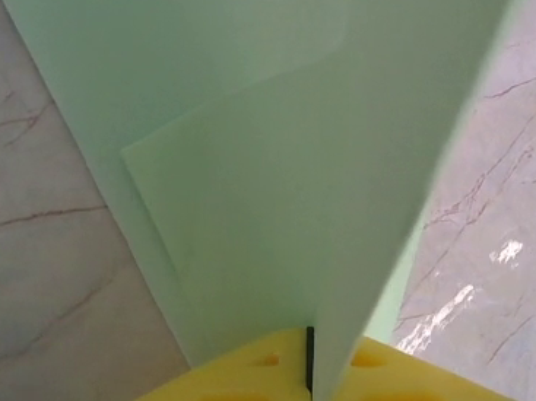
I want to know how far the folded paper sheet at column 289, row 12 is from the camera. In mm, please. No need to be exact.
95 millimetres
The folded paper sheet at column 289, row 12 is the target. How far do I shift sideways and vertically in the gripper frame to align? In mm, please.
Left 4 millimetres / up 51 millimetres
